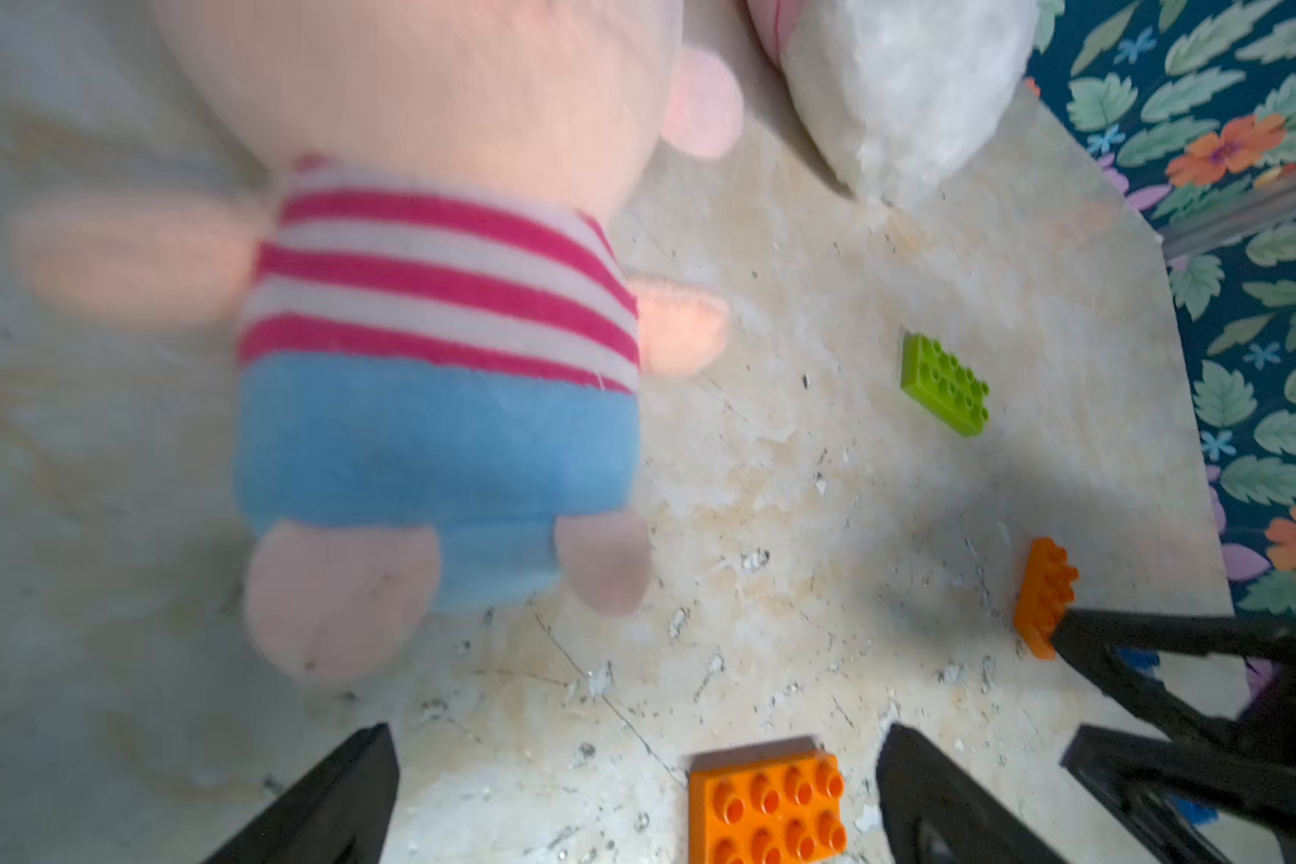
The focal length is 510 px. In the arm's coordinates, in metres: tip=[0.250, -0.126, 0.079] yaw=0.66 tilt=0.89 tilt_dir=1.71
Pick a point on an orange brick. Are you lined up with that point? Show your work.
Orange brick: pixel (764, 809)
Where the gripper would land, going straight down: (523, 703)
Gap right in the picture: about 0.083 m
Gap up in the picture: about -0.037 m
Picture right, in the arm's axes = (cos(yaw), sin(yaw)) = (cos(0.66), sin(0.66)) = (0.790, 0.613)
Picture up, in the arm's axes = (-sin(yaw), cos(yaw)) = (-0.613, 0.790)
Move = gap right * picture right + gap up * picture up = 0.083 * (0.790, 0.613) + (-0.037) * (-0.613, 0.790) = (0.088, 0.022) m
New position = tip + move = (0.250, -0.126) + (0.088, 0.022) = (0.338, -0.104) m
Distance to move = sqrt(0.088^2 + 0.022^2) = 0.091 m
Lined up (within 0.02 m)? 0.091 >= 0.02, so no
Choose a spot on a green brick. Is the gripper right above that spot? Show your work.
Green brick: pixel (938, 381)
Where the gripper would land, going straight down: (523, 703)
Gap right in the picture: about 0.214 m
Gap up in the picture: about 0.137 m
Picture right, in the arm's axes = (cos(yaw), sin(yaw)) = (cos(0.66), sin(0.66)) = (0.790, 0.613)
Picture up, in the arm's axes = (-sin(yaw), cos(yaw)) = (-0.613, 0.790)
Move = gap right * picture right + gap up * picture up = 0.214 * (0.790, 0.613) + 0.137 * (-0.613, 0.790) = (0.085, 0.239) m
New position = tip + move = (0.250, -0.126) + (0.085, 0.239) = (0.335, 0.113) m
Distance to move = sqrt(0.085^2 + 0.239^2) = 0.254 m
Lined up (within 0.02 m)? 0.254 >= 0.02, so no
